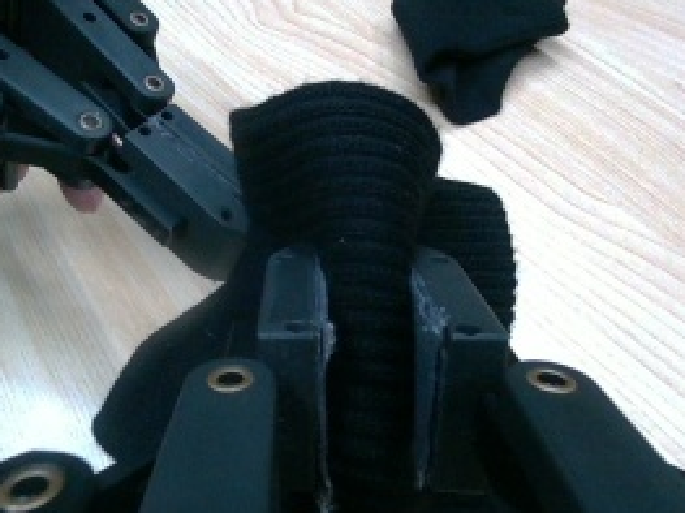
Question: Please report the distance between the lens and pixel 35,365. In millimeters, please. Leave out the unit.
Answer: 204

Question: what depth is pixel 134,175 at
In millimeters, please. Leave out the unit.
Answer: 142

Question: Tell me if pixel 243,87 is beyond 500 mm from the camera. Return a boolean.
Answer: false

Question: Find the distance between pixel 246,3 and the camera. In millimeters, please. Leave out the unit.
Answer: 364

Question: Is pixel 42,235 farther from the camera than pixel 102,368? Return a boolean.
Answer: true

Question: Distance of pixel 134,35 from the lens in millimeters? Leave out the unit.
Answer: 157

Question: What's the as-the-crow-flies distance from pixel 35,365 to pixel 243,87 in millimeters? Leave out the unit.
Answer: 182

Question: How far is pixel 134,35 from pixel 134,175 in millimeters? Leave out the unit.
Answer: 44

